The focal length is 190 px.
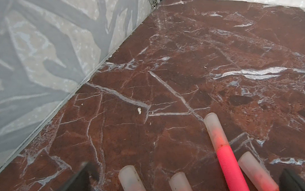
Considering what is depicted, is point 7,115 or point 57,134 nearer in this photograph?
point 57,134

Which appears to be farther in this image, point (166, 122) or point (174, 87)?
point (174, 87)

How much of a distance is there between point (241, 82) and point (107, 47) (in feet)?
0.87

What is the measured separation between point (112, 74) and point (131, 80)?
34 millimetres

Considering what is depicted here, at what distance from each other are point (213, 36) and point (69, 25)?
0.751ft

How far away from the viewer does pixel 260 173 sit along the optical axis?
15.8cm

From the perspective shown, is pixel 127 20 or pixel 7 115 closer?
pixel 7 115

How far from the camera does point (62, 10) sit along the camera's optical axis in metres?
0.30

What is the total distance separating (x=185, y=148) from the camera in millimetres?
199

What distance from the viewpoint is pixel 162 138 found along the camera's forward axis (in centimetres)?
21.1

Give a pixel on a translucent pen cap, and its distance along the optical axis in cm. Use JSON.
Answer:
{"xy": [214, 132], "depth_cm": 18.8}

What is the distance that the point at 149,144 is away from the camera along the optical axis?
211mm

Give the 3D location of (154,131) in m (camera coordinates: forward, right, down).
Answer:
(0.218, 0.005, 0.036)

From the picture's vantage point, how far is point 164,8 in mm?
384

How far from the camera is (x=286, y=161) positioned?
0.17 metres

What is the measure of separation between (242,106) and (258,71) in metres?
0.06

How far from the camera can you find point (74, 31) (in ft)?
1.06

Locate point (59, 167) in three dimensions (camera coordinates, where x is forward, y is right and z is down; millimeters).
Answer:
(219, -90, 65)
